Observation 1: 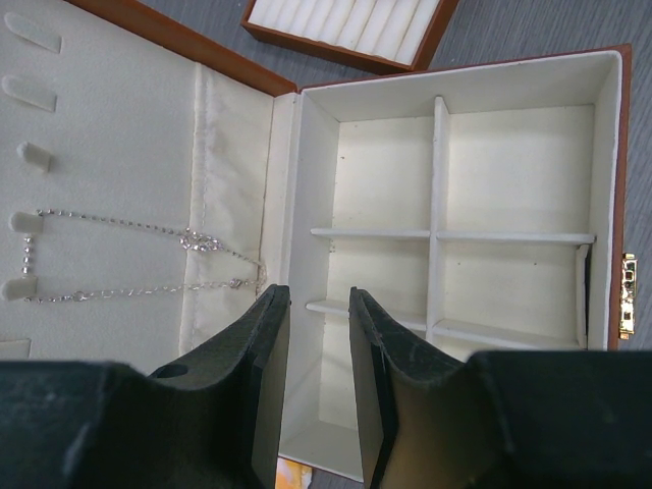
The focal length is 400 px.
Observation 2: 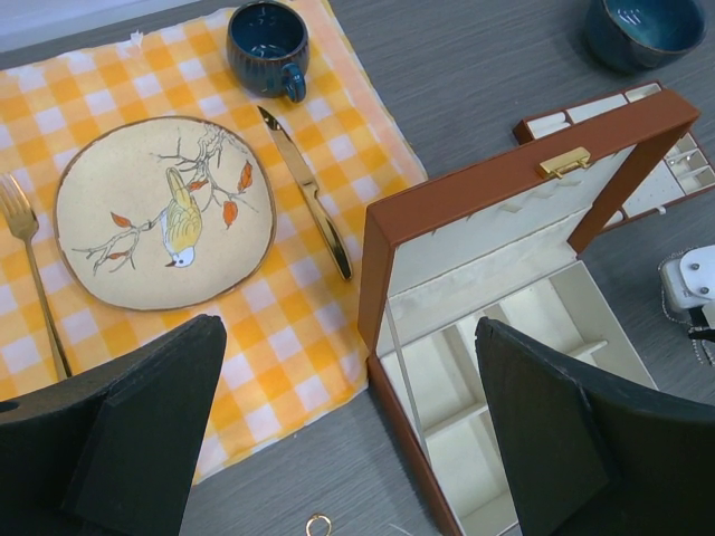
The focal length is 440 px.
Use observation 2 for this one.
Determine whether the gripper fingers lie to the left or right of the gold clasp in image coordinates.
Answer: left
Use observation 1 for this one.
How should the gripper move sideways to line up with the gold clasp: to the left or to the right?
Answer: right
